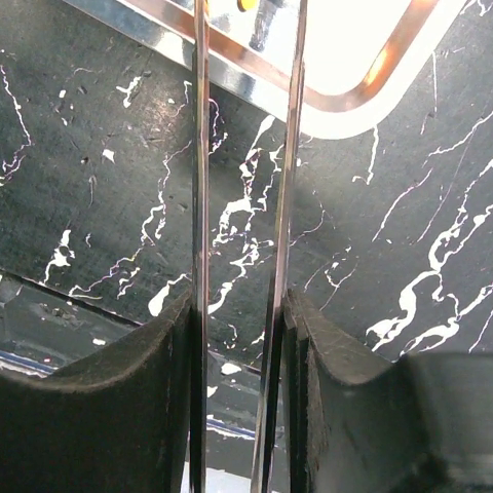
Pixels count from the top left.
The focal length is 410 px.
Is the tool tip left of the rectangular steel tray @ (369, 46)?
Yep

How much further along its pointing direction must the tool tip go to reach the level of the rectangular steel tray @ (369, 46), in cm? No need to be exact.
The rectangular steel tray @ (369, 46) is 11cm ahead.

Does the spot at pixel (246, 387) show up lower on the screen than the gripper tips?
Yep.

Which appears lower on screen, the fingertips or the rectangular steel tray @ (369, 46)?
The fingertips are lower in the photo.

